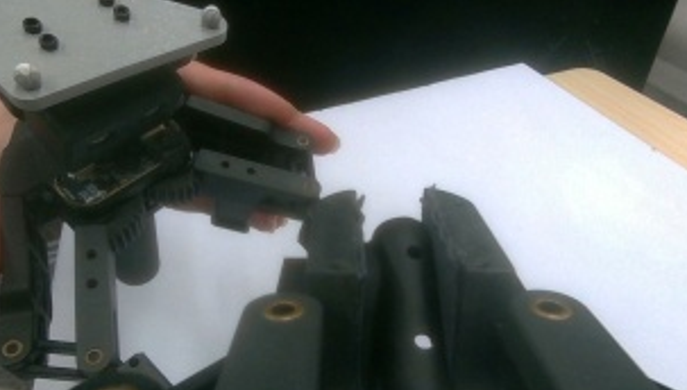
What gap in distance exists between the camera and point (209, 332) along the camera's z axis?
31.0 cm

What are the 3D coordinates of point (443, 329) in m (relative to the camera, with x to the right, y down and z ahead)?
(0.017, 0.024, 0.085)

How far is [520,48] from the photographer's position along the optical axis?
1.459 m

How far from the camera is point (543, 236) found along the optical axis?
1.155ft

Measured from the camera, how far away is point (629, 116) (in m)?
0.497

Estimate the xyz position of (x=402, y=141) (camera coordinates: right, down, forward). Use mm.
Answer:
(55, -49, 458)

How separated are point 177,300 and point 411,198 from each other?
0.191 m

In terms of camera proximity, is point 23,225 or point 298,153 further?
point 298,153

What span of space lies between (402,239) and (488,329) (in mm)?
35

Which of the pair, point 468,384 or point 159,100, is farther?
point 159,100

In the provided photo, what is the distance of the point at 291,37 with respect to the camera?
1.040 metres

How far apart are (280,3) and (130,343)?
0.831 meters

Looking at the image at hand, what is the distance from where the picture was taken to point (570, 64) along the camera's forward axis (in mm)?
1474

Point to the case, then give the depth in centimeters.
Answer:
(400, 300), 9.1 centimeters

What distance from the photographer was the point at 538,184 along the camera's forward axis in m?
0.398

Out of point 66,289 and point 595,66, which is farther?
point 595,66

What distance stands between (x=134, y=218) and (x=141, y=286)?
0.616ft

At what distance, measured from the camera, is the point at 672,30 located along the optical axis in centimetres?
212.0
